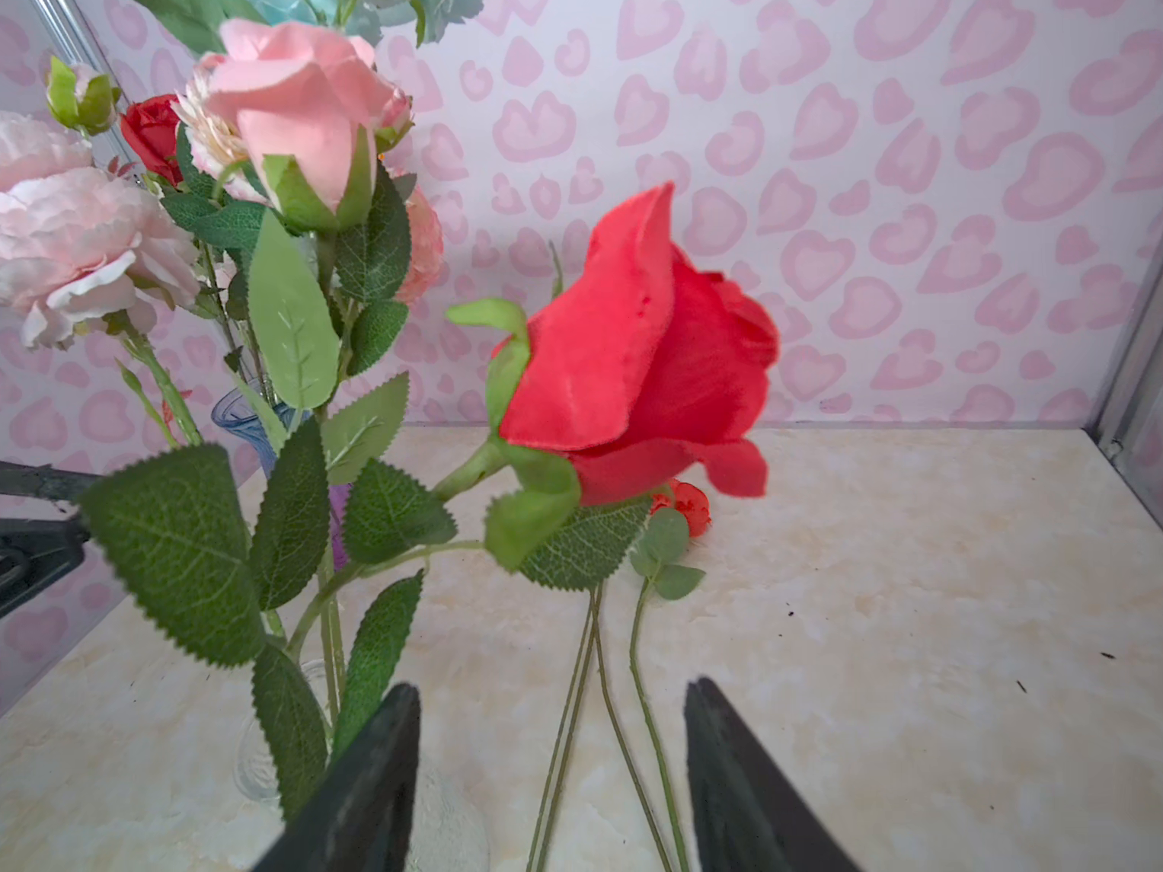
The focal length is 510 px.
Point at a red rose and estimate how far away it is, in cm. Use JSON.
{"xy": [148, 124], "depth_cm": 33.0}
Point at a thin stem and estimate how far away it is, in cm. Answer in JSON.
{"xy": [585, 641], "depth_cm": 47.8}
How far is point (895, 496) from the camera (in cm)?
53.4
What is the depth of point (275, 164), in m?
0.176
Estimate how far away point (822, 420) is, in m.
0.667
